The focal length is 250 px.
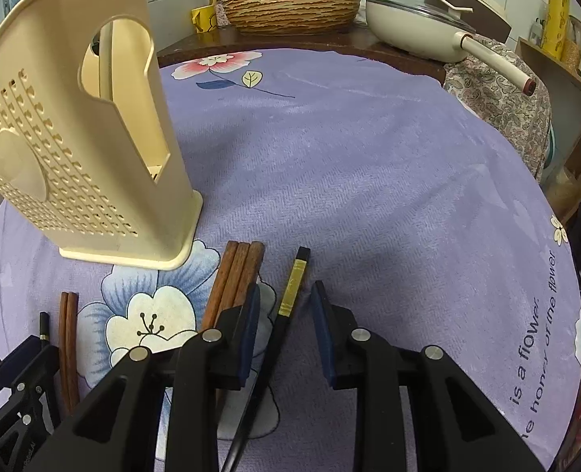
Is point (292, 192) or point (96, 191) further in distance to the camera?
point (292, 192)

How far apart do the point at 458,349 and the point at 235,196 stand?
16.9 centimetres

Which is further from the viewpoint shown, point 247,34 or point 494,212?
point 247,34

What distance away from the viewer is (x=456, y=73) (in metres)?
0.374

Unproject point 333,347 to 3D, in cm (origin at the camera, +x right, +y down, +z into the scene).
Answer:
(1.4, 3.6, 7.4)

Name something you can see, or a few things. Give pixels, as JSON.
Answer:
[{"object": "cream pan", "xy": [416, 22]}]

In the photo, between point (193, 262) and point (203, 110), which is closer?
point (193, 262)

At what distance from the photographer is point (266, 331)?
0.385 ft

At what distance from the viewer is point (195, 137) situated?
0.204 metres

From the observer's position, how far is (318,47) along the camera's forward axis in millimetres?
405

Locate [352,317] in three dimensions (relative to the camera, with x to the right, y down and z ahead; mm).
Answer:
(24, 32, 91)

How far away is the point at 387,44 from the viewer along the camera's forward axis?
0.425 metres

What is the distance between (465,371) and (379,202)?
0.388 feet

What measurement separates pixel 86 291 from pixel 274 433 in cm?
15.0

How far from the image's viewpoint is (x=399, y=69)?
399 mm

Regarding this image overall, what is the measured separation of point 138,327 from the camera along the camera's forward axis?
0.116 metres

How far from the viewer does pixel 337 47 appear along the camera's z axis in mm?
398

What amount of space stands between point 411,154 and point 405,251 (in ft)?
0.293
